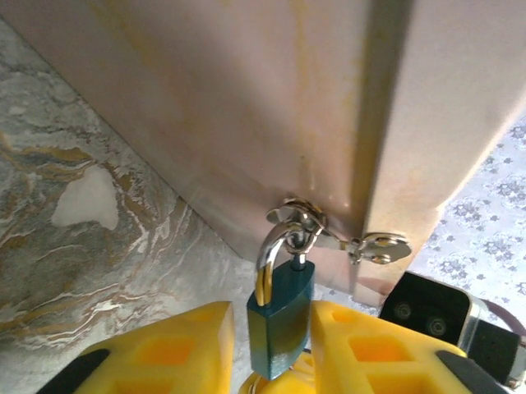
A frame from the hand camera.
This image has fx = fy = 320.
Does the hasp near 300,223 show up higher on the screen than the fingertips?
Yes.

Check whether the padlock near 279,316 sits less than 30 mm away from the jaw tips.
Yes

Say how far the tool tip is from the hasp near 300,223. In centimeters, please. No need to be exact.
Right now, the hasp near 300,223 is 3 cm from the gripper tips.

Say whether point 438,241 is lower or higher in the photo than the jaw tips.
In the photo, point 438,241 appears higher than the jaw tips.

